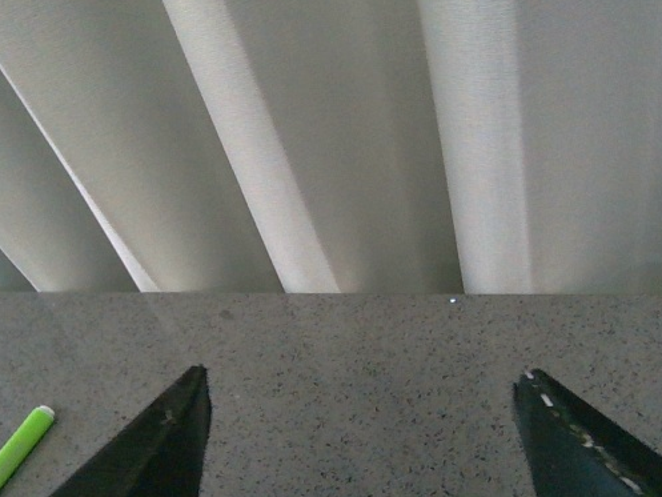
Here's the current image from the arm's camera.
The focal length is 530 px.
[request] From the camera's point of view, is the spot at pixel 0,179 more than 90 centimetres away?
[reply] No
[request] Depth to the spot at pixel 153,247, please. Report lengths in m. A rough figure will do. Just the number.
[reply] 0.45
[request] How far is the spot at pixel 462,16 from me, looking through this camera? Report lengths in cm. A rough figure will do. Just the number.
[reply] 25
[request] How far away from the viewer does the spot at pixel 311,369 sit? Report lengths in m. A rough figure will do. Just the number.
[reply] 0.36
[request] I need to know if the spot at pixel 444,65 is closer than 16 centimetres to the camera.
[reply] No
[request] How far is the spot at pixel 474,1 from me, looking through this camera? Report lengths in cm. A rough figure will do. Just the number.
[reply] 24
